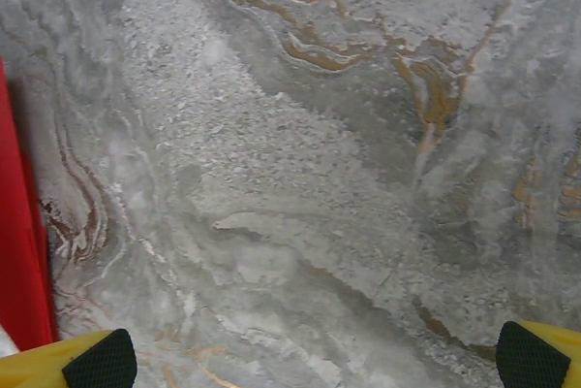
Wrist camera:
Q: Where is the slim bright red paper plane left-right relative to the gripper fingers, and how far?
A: 0.134 metres to the left
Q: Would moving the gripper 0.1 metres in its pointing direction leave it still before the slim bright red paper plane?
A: No
